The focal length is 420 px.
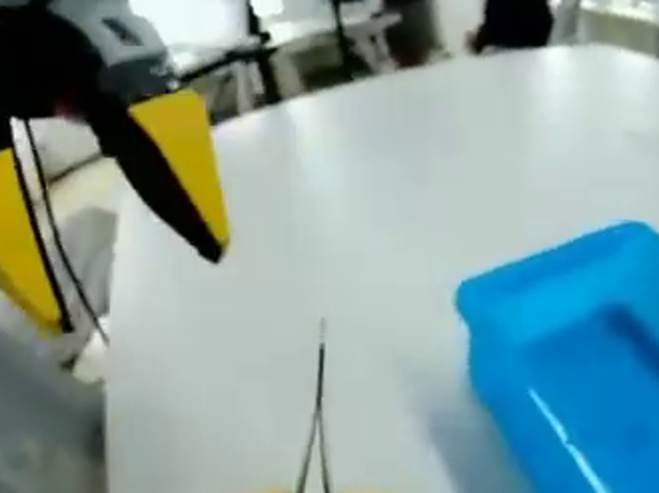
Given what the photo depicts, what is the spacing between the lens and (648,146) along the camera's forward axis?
36.0cm

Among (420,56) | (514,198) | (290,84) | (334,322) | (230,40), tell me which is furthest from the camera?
(290,84)

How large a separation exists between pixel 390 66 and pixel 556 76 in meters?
1.824

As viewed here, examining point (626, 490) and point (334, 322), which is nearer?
point (626, 490)

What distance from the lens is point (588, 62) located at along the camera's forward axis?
687 mm

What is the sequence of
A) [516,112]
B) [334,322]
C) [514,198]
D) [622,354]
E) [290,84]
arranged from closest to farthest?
1. [622,354]
2. [334,322]
3. [514,198]
4. [516,112]
5. [290,84]

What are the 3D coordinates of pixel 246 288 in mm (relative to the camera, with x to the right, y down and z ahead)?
(-57, 29, 288)

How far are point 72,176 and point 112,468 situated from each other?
4.200m

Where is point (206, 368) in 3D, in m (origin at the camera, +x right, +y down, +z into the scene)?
(-0.072, 0.071, 0.232)

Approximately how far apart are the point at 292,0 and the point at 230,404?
13.602 ft

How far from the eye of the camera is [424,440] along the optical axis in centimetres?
17.0

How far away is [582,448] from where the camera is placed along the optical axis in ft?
0.472

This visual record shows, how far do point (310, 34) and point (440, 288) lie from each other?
73.66 inches

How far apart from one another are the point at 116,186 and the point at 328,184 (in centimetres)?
292.2

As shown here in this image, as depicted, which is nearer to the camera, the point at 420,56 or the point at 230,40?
the point at 230,40

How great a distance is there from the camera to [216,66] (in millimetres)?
667

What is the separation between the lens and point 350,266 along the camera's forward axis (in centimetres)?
28.5

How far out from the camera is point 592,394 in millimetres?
163

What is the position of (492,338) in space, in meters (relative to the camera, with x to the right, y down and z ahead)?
(0.062, 0.034, 0.150)

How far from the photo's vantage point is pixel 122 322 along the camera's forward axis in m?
0.285

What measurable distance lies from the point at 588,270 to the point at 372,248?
0.151 meters

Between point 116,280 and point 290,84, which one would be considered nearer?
point 116,280

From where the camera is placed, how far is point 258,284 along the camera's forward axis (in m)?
0.289
